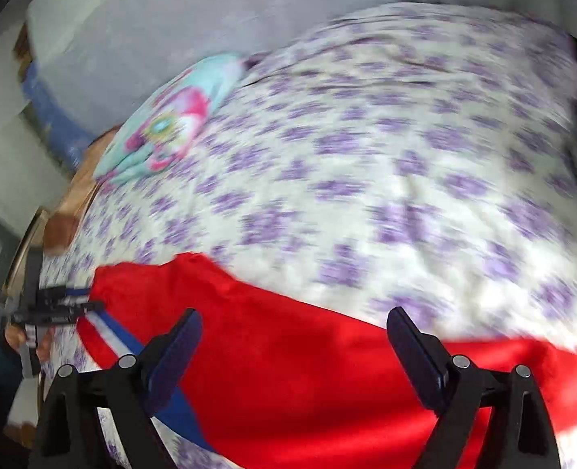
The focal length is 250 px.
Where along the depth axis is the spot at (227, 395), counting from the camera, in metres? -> 0.185 m from the camera.
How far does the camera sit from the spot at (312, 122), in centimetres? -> I'd estimate 40.9 cm.
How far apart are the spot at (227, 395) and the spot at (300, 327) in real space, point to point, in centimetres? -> I'd say 9.3 cm.
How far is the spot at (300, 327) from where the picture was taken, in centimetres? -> The spot at (300, 327) sits about 20.4 cm away.
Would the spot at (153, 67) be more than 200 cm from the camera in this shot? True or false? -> false
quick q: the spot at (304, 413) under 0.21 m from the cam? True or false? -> true
